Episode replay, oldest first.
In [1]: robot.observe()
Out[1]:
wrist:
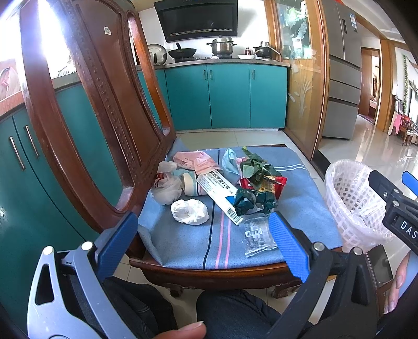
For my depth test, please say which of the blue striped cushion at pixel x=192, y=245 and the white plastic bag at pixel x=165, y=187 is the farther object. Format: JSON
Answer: {"estimate": "white plastic bag"}
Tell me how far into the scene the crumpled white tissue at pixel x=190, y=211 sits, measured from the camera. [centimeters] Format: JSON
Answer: {"estimate_cm": 29.6}
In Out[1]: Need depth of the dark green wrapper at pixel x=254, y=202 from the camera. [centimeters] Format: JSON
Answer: {"estimate_cm": 25.9}
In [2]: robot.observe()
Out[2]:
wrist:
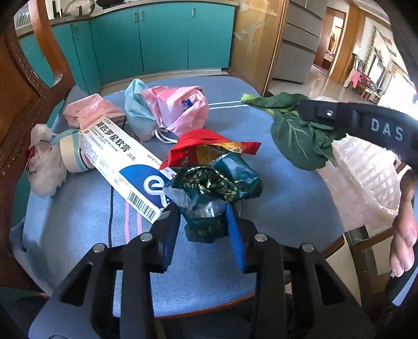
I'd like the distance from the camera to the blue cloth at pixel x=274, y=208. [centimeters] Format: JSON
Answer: {"estimate_cm": 15.5}
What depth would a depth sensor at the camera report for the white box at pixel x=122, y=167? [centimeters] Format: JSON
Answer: {"estimate_cm": 14.1}
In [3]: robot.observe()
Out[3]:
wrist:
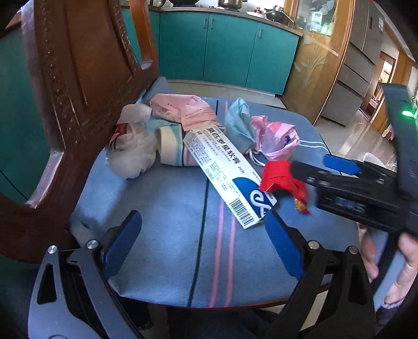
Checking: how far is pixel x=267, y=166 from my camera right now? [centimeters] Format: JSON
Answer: {"estimate_cm": 19.9}
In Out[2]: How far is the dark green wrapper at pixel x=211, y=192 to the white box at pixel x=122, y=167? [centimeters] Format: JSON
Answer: {"estimate_cm": 8.9}
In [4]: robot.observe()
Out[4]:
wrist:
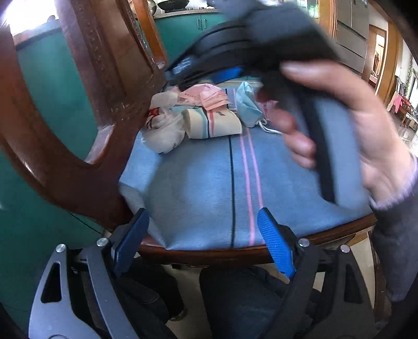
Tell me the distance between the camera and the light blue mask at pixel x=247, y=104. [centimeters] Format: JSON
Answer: {"estimate_cm": 26.7}
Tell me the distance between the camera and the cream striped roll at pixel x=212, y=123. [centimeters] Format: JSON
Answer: {"estimate_cm": 24.7}
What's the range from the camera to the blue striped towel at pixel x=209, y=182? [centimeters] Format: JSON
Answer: {"estimate_cm": 21.6}
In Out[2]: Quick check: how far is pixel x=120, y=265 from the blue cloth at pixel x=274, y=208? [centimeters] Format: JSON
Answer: {"estimate_cm": 15.1}
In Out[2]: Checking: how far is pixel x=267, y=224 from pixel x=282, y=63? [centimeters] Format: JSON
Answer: {"estimate_cm": 182.5}
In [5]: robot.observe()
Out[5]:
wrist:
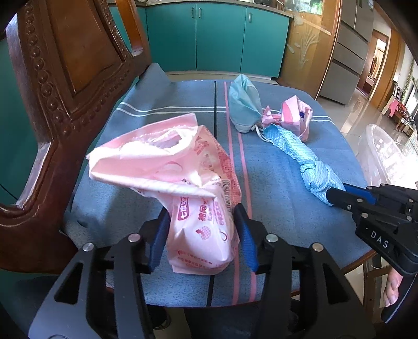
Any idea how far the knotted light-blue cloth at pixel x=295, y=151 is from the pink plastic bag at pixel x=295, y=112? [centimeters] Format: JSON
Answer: {"estimate_cm": 5.3}
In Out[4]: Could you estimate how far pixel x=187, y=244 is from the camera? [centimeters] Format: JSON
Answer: {"estimate_cm": 15.7}
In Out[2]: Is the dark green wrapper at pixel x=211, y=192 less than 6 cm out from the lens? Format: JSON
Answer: {"estimate": false}
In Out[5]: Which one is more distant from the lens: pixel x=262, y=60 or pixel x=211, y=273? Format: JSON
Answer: {"estimate": "pixel x=262, y=60"}
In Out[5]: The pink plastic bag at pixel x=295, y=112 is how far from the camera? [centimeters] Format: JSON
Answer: {"estimate_cm": 17.3}
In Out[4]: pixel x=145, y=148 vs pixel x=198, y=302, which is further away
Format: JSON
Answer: {"estimate": "pixel x=198, y=302"}
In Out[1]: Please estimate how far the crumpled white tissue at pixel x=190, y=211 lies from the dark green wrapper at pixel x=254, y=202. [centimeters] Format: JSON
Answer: {"estimate_cm": 12.2}
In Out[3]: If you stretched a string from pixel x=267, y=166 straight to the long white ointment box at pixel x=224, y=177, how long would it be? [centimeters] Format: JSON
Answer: {"estimate_cm": 6.6}
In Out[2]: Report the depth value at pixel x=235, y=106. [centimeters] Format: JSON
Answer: {"estimate_cm": 26.2}
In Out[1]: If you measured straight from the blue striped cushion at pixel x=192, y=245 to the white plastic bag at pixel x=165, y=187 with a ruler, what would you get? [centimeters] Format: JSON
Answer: {"estimate_cm": 13.9}
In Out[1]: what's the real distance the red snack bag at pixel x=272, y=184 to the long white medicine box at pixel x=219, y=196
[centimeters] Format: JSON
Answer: {"estimate_cm": 11.1}
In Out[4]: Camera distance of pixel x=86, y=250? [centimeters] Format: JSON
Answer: {"estimate_cm": 6.0}
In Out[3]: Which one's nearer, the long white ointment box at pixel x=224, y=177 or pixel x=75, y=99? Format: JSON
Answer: {"estimate": "pixel x=75, y=99"}
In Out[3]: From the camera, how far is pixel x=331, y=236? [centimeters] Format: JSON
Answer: {"estimate_cm": 16.0}
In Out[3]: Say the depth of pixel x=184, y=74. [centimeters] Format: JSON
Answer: {"estimate_cm": 135.4}
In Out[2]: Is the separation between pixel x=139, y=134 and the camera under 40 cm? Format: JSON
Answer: {"estimate": true}
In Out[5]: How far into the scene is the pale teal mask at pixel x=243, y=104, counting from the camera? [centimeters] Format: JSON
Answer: {"estimate_cm": 20.2}
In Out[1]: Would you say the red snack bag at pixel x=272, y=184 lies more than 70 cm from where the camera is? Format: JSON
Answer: {"estimate": false}
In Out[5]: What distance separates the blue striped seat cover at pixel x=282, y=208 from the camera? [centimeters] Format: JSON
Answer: {"estimate_cm": 15.4}
